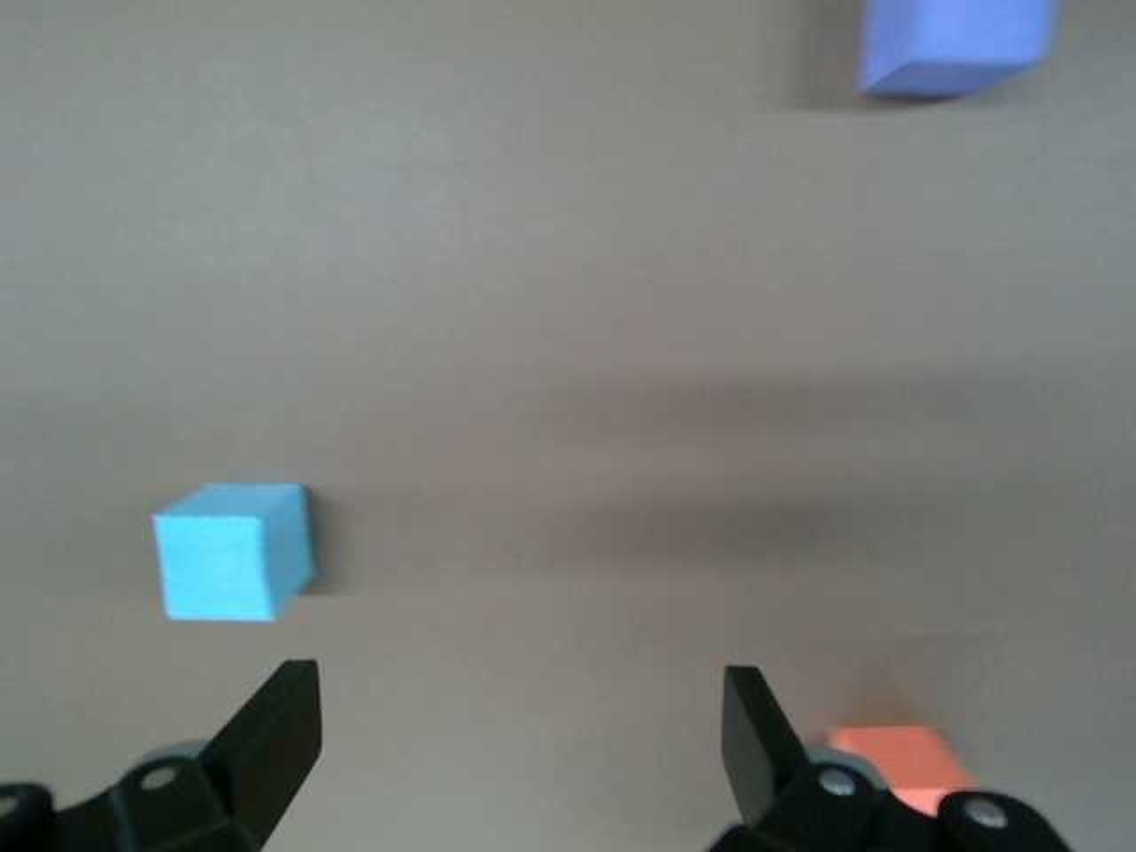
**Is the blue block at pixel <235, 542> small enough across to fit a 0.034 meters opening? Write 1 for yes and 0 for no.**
0

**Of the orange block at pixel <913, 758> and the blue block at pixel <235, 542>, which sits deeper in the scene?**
The orange block

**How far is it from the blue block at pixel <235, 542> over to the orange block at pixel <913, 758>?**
422 millimeters

